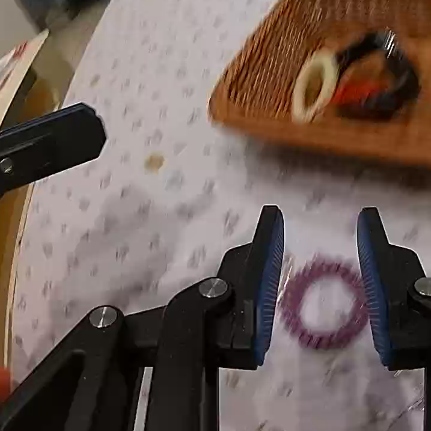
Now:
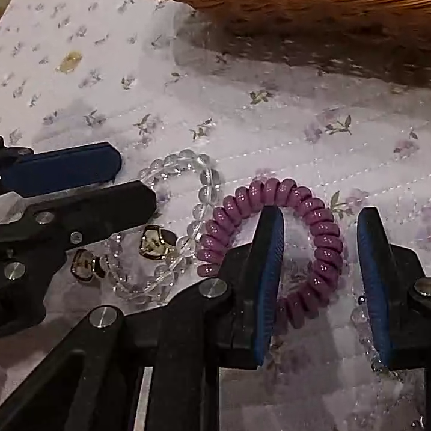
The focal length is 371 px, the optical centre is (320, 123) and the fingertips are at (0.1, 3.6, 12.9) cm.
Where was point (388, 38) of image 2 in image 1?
[400, 159]
